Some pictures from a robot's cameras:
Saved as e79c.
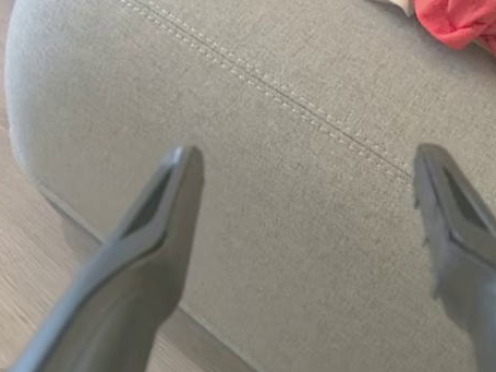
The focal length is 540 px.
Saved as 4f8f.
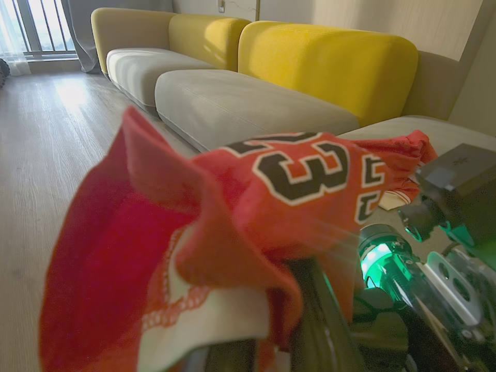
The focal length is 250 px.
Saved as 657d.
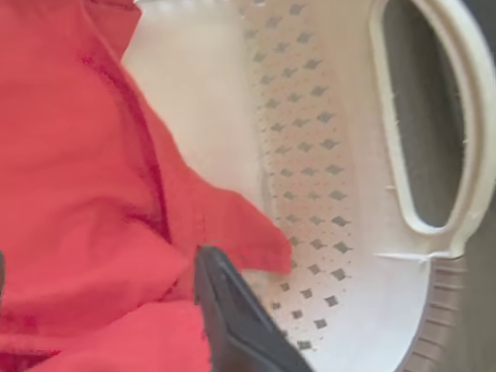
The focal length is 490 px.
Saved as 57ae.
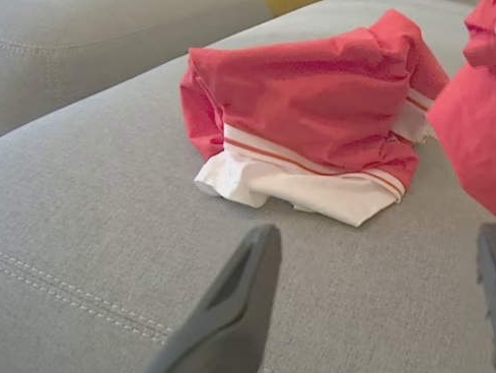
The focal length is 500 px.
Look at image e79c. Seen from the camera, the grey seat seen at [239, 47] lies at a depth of 32.8 cm.
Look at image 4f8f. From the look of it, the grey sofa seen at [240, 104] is 103.6 cm from the camera.
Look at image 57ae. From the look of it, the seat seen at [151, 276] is 35.2 cm from the camera.
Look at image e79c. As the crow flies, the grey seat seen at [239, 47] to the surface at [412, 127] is 11.7 cm.
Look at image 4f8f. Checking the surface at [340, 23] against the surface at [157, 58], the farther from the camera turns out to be the surface at [157, 58].
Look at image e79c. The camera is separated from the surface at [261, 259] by 35.6 cm.
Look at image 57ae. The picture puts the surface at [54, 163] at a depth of 43.9 cm.
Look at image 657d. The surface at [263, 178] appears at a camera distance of 28.0 cm.
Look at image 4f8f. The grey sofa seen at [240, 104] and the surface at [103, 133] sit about 96.5 cm from each other.
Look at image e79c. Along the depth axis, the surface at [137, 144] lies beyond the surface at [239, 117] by 5.1 cm.
